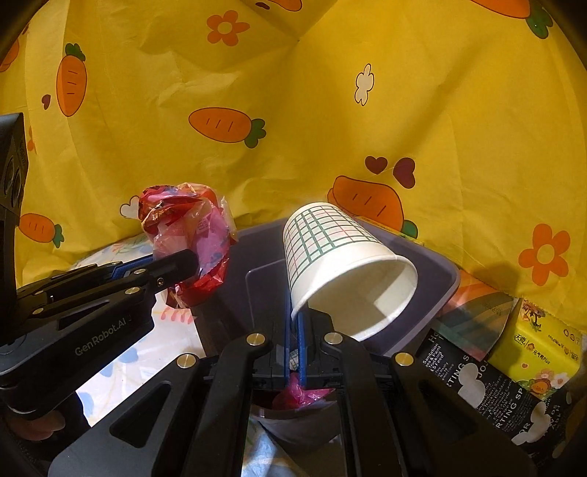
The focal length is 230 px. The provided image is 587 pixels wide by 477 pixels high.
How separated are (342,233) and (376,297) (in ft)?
0.175

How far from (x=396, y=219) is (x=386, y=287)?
279 mm

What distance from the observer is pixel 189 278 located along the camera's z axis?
138 millimetres

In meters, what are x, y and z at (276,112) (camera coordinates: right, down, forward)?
(-0.032, -0.278, 0.435)

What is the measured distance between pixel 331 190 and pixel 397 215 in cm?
13.2

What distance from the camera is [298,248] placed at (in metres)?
0.126

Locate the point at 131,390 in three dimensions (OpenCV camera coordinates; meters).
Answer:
(-0.180, 0.168, 0.163)

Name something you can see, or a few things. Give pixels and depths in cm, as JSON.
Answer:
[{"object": "bin", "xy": [437, 293], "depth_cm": 20.3}]

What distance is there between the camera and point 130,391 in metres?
0.161

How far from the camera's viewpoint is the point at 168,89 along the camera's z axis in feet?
1.124

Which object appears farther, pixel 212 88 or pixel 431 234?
pixel 212 88

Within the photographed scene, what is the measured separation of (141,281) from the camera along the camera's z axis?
90 mm

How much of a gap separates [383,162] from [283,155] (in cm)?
24.8

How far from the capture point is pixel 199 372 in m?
0.062

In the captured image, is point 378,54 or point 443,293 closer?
point 443,293

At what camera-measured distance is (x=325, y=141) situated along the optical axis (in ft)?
1.344

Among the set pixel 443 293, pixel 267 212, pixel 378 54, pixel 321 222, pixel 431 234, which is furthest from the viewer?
pixel 267 212

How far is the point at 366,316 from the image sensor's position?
0.446ft
